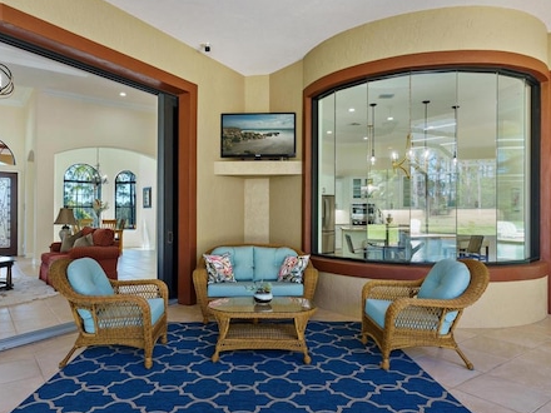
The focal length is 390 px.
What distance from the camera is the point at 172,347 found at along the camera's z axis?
3764mm

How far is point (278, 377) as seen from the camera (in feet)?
10.2

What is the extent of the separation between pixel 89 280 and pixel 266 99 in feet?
13.7

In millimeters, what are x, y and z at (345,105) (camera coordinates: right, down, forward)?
(1059, -1546, 6193)

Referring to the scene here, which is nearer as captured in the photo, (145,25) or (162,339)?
(162,339)

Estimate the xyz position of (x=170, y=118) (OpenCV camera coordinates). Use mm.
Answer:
(-1514, -1262, 5610)

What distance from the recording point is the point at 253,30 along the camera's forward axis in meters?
5.06

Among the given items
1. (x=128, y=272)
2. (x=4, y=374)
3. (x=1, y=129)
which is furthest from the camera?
(x=1, y=129)

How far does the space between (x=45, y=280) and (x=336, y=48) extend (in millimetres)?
6204

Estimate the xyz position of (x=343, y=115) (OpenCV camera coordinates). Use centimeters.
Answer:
(108, -144, 641)

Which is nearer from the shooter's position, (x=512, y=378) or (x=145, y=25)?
(x=512, y=378)

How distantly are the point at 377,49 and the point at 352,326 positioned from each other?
3.38 metres

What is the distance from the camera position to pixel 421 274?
4.69m

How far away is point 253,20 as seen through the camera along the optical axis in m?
4.82

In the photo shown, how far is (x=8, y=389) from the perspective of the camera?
2.76 m

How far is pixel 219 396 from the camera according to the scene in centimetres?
275

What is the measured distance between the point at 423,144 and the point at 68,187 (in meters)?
11.6

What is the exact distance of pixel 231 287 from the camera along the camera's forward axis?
459 centimetres

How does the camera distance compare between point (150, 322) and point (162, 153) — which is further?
point (162, 153)

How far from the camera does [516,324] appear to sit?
474cm

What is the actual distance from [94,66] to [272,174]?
8.87 ft

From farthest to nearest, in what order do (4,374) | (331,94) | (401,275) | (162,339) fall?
(331,94)
(401,275)
(162,339)
(4,374)

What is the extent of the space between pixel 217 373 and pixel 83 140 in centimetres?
872
